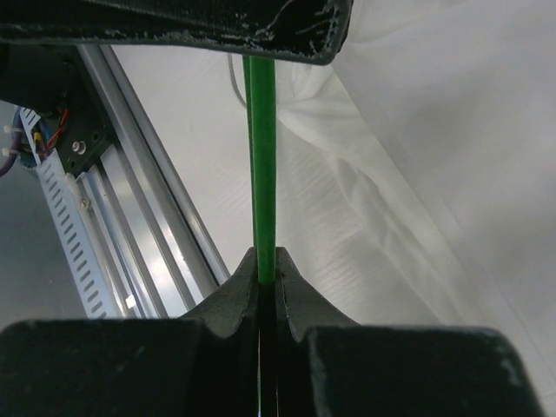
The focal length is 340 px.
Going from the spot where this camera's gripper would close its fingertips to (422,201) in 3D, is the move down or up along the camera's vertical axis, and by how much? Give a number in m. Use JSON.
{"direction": "up", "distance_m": 0.025}

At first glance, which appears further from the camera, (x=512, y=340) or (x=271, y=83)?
(x=512, y=340)

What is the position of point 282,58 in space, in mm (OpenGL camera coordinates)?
(1, 29, -65)

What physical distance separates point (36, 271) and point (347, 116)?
356mm

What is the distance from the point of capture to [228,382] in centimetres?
4.8

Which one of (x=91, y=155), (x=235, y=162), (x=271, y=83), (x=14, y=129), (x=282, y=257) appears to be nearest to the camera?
(x=271, y=83)

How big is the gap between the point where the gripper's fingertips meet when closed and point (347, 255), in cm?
7.6

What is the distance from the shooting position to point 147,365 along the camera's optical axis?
0.031 metres

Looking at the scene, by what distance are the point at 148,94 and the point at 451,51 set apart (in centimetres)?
24.5

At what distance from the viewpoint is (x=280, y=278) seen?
10.9cm

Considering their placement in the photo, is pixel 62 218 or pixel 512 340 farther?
pixel 62 218

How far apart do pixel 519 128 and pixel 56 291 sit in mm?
400

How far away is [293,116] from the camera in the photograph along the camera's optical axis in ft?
0.761

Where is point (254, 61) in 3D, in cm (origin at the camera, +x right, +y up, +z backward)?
(-0.6, 3.7, -8.4)

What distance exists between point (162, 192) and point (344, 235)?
0.527ft

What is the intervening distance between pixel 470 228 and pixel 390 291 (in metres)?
0.055

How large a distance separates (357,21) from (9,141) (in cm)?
41.8

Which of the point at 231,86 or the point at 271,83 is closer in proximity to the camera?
the point at 271,83

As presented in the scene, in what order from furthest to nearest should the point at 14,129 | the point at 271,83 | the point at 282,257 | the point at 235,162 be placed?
1. the point at 14,129
2. the point at 235,162
3. the point at 282,257
4. the point at 271,83

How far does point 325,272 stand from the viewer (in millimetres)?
215

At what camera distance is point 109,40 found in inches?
2.40

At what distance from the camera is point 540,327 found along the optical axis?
0.163 meters

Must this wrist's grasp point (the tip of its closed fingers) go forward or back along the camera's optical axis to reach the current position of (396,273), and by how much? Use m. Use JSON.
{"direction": "forward", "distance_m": 0.046}

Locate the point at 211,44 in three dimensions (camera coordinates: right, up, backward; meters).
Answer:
(-0.012, 0.031, -0.063)

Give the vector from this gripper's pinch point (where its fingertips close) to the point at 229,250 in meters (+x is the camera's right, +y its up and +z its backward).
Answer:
(-0.031, -0.008, -0.100)

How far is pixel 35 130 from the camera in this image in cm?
38.0

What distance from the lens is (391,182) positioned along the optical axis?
19.8 centimetres
